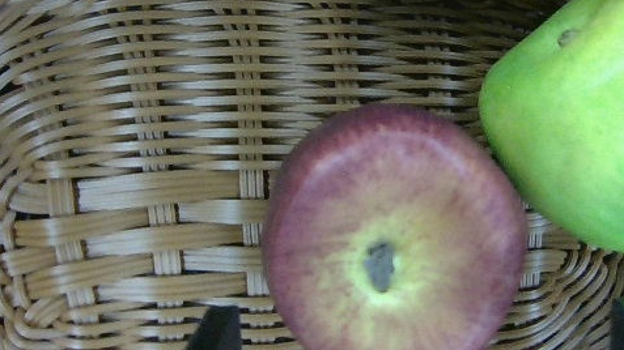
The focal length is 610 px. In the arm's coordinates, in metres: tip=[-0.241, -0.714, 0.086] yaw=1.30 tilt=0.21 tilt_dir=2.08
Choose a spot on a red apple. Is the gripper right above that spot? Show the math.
Red apple: at (394, 243)
Where the gripper would land: (421, 315)
Error right in the picture: about -0.008 m
Error up in the picture: about 0.021 m
Picture right, in the arm's axes = (cos(yaw), sin(yaw)) = (cos(1.30), sin(1.30)) = (0.267, 0.964)
Picture up, in the arm's axes = (-sin(yaw), cos(yaw)) = (-0.964, 0.267)
Move = error right * picture right + error up * picture up = -0.008 * (0.267, 0.964) + 0.021 * (-0.964, 0.267) = (-0.022, -0.002) m
Target = tip + move = (-0.241, -0.714) + (-0.022, -0.002) = (-0.263, -0.716) m
Length of the move = sqrt((-0.022)^2 + (-0.002)^2) = 0.022 m
Lined up (within 0.02 m)? 0.022 >= 0.02, so no
